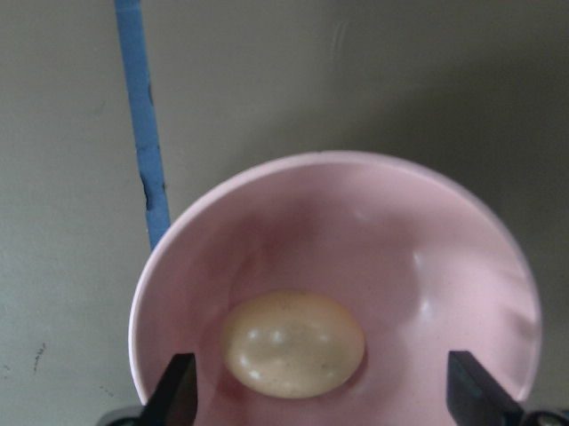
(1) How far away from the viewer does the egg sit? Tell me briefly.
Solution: It's roughly 6.3 inches from the lens.
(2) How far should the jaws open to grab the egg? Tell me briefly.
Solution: Something like 2.3 inches.
